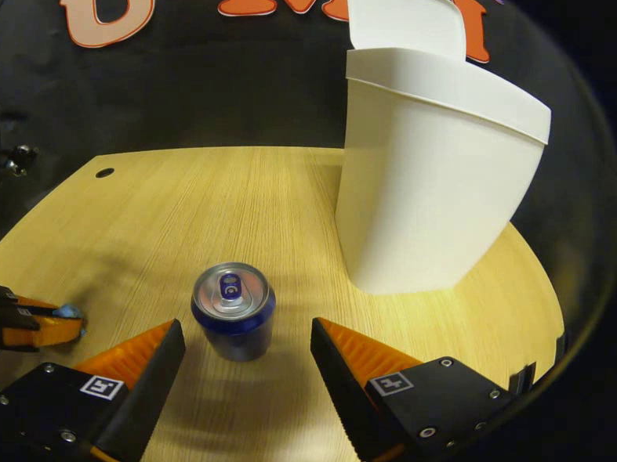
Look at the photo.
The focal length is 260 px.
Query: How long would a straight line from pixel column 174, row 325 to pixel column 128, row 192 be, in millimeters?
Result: 426
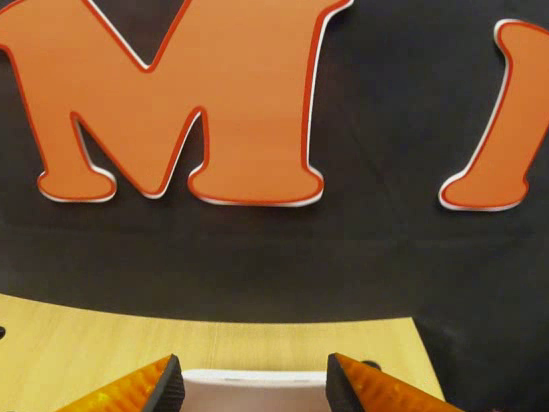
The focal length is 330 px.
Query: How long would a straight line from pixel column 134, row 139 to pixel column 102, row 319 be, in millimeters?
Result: 506
